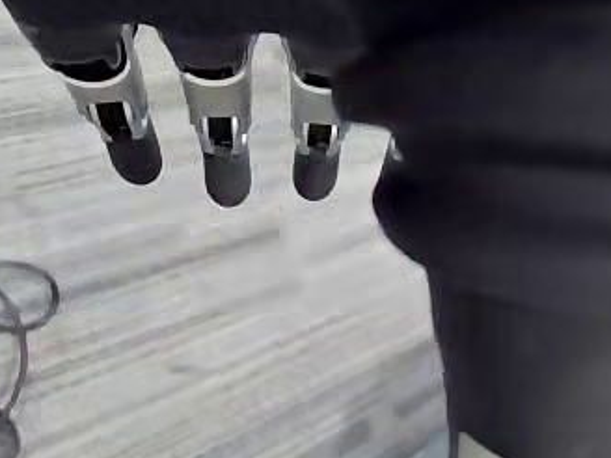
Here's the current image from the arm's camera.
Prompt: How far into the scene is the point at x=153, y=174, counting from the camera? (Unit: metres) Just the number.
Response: 0.189

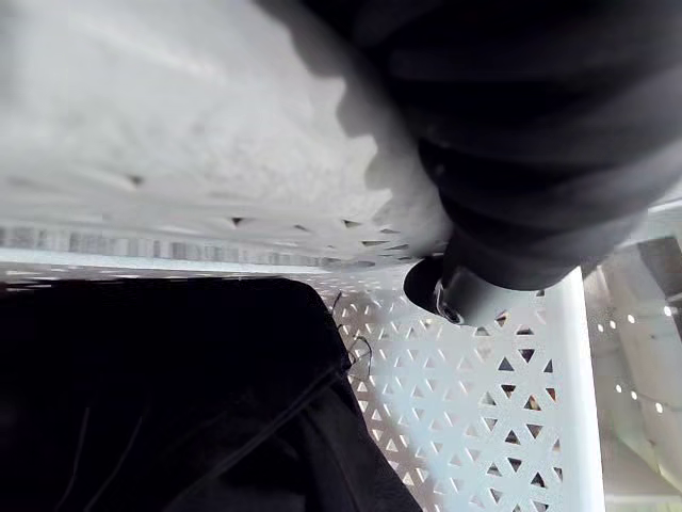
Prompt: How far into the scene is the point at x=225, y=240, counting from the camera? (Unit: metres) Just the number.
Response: 0.083

